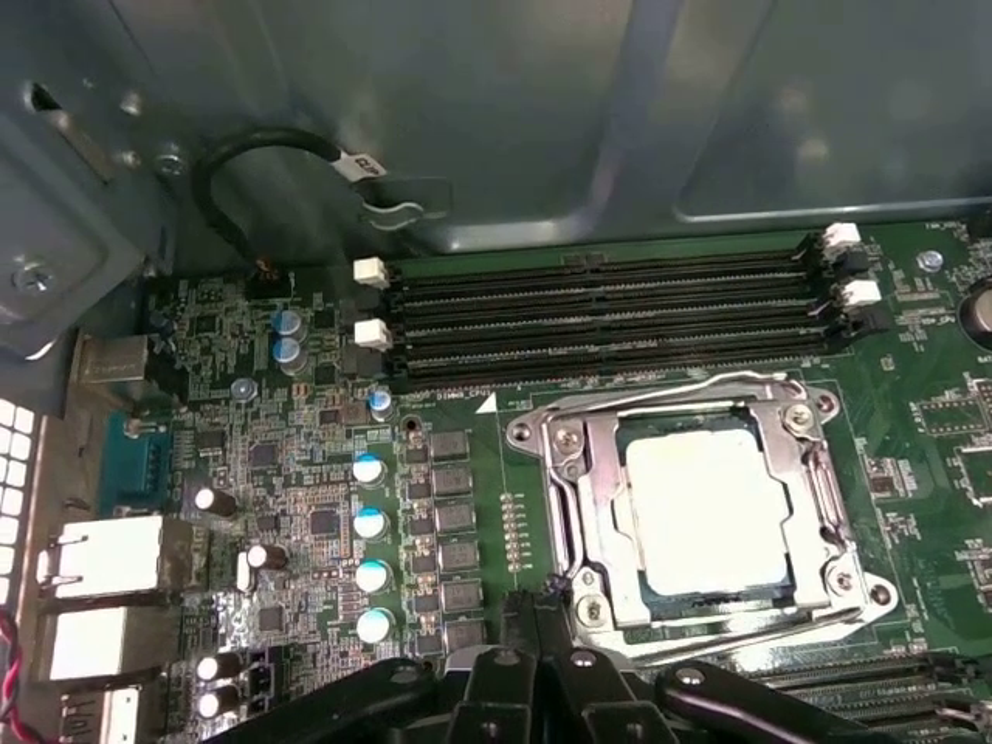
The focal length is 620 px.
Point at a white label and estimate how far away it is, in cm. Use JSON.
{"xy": [360, 166], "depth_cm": 16.4}
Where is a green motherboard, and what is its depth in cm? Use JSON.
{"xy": [910, 433], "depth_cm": 18.9}
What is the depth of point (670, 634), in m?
0.16
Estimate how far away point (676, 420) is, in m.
0.19
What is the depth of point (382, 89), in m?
0.14
